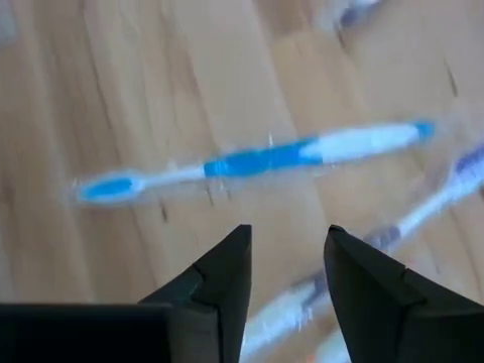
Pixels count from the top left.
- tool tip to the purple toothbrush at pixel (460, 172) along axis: 5.0 cm
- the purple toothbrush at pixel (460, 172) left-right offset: 8.4 cm to the right
